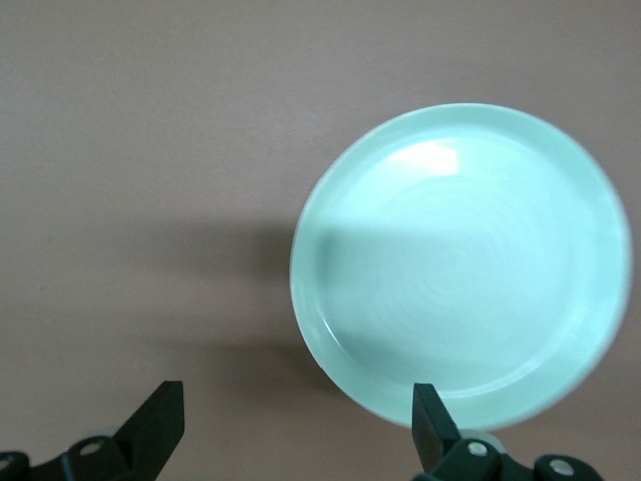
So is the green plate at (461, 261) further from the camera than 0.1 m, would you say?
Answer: Yes.
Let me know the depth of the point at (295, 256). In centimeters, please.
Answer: 22.0 cm.
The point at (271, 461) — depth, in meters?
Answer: 0.249 m.
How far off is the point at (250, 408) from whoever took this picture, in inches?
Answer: 9.6 in.
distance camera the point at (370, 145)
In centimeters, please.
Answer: 21.5 cm.
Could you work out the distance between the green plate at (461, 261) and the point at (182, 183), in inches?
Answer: 6.7 in.
